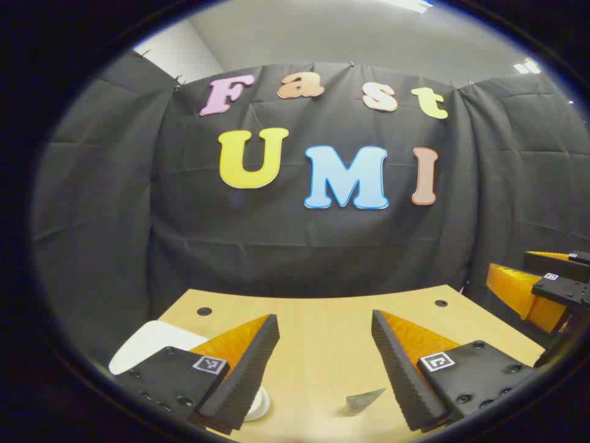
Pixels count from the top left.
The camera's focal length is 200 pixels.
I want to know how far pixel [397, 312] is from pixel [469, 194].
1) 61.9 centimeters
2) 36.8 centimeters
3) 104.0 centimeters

1

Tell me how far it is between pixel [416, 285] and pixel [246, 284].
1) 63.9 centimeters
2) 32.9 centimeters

1

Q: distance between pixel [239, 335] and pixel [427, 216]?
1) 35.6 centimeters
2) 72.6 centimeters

2

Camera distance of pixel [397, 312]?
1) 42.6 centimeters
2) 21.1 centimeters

1

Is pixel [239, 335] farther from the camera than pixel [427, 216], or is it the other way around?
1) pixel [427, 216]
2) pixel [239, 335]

1

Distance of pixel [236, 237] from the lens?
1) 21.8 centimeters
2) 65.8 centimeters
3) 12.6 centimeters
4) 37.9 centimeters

2

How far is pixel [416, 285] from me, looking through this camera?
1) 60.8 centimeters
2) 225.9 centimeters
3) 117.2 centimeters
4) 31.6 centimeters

1

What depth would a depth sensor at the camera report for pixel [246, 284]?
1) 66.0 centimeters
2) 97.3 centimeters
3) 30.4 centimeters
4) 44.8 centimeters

1

